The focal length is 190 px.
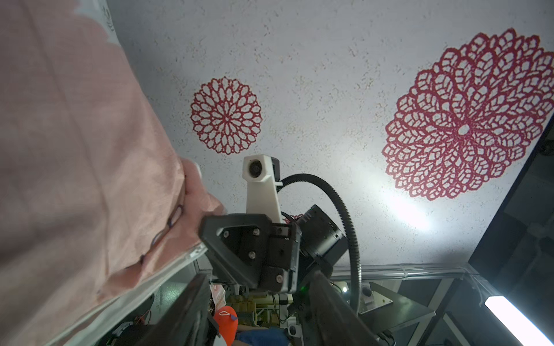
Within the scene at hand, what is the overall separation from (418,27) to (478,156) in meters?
0.360

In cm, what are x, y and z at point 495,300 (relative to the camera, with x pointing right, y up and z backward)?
(59.9, -31.9, -51.0)

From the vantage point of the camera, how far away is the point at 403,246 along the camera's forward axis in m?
0.606

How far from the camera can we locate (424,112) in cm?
47.5

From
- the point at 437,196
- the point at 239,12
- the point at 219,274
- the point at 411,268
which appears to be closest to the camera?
the point at 219,274

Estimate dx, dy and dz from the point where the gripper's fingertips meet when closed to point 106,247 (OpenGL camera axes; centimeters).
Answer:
(-9.3, 1.0, -1.5)

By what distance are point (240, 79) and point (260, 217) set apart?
1.134ft

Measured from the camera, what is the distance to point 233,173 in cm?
52.8

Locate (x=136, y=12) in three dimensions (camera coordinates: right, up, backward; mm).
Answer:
(-264, 297, -386)

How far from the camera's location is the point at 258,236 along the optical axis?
0.200 meters

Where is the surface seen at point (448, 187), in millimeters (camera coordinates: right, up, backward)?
(504, -42, -542)

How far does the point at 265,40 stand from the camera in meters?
0.416

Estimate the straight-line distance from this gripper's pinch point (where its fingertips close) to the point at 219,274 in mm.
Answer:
117

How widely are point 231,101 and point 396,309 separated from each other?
663mm

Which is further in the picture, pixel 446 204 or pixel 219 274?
pixel 446 204

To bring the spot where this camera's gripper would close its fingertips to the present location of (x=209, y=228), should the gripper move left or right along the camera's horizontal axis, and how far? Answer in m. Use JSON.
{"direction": "left", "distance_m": 0.050}

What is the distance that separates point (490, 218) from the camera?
1.893 ft

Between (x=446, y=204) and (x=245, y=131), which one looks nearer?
(x=245, y=131)

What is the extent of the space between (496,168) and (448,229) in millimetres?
196

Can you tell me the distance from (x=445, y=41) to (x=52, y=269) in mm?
669

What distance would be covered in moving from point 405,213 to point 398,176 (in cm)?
11.8

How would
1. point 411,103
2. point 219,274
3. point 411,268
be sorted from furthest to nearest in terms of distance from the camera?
point 411,268 > point 411,103 > point 219,274

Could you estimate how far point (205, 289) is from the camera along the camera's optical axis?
0.280ft

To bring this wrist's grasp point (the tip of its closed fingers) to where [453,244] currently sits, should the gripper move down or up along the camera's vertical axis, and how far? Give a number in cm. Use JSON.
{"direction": "down", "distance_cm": 16.3}

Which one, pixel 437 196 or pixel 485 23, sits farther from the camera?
pixel 437 196

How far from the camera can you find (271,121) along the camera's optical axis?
1.578 feet

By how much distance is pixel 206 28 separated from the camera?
40.1 centimetres
